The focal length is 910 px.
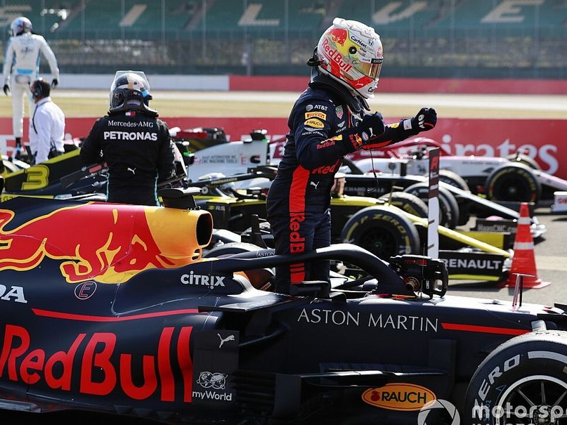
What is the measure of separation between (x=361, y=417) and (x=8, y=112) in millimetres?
27174

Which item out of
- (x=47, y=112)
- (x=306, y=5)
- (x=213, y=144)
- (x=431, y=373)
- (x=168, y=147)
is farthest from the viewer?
(x=306, y=5)

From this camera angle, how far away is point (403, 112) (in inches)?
1306

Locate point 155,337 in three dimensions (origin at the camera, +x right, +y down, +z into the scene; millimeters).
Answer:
(-617, 604, 4378)

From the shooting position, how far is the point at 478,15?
5190 centimetres

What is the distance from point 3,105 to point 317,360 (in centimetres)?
3059

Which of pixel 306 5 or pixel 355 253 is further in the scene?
pixel 306 5

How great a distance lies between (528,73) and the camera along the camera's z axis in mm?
46459

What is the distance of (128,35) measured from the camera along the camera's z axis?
164 feet

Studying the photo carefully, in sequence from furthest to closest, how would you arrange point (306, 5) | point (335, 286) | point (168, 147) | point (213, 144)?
point (306, 5)
point (213, 144)
point (168, 147)
point (335, 286)

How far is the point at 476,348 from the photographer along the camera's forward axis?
13.3ft

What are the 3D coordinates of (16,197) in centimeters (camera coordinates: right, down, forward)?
(-154, -9, 520)

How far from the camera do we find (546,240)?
11682mm

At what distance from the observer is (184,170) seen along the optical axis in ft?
25.1

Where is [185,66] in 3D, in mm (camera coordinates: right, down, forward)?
(-5322, -7906, 49220)

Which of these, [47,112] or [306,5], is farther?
[306,5]

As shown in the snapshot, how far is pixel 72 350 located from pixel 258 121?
1373cm

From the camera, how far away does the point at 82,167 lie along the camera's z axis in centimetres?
945

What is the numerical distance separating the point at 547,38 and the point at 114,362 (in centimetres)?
4635

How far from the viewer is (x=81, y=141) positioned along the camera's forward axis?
44.0 ft

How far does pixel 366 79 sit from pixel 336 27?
0.30m

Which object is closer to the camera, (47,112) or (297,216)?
(297,216)

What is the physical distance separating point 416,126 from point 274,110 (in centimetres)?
2982
